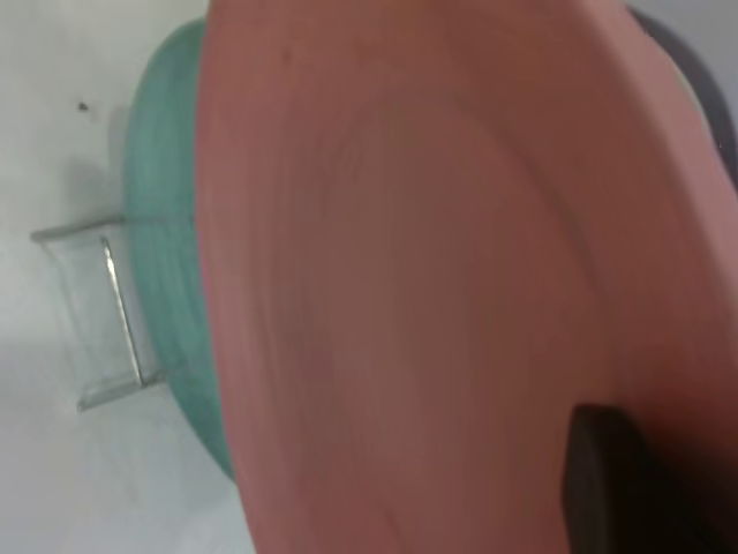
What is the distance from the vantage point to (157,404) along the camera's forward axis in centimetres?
36.9

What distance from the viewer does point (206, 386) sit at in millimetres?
330

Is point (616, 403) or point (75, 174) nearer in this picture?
point (616, 403)

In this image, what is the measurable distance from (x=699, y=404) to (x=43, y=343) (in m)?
0.317

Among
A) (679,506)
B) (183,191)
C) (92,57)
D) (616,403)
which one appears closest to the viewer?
(679,506)

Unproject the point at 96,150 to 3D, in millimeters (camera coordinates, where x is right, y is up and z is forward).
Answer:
(-138, 68, 365)

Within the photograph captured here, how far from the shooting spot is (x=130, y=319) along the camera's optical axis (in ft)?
1.200

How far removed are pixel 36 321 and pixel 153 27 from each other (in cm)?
17.1

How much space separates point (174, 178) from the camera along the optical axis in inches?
12.95

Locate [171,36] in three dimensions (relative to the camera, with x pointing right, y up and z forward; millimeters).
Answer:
(-106, 137, 392)

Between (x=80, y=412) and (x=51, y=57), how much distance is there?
0.588ft

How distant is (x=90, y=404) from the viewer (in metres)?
0.351

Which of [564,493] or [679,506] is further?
[564,493]

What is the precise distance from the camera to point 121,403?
14.16 inches

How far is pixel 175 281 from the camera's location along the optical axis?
34.0 cm

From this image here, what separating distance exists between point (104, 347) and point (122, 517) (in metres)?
0.085

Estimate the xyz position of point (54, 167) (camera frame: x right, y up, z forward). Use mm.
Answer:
(-154, 57, 353)

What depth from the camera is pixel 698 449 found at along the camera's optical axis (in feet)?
0.323

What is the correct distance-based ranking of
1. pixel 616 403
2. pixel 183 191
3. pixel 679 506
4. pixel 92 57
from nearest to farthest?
1. pixel 679 506
2. pixel 616 403
3. pixel 183 191
4. pixel 92 57

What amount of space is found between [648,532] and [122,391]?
317 mm

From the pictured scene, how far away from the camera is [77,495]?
0.344 m

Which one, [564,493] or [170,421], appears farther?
[170,421]

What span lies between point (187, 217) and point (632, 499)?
269 mm
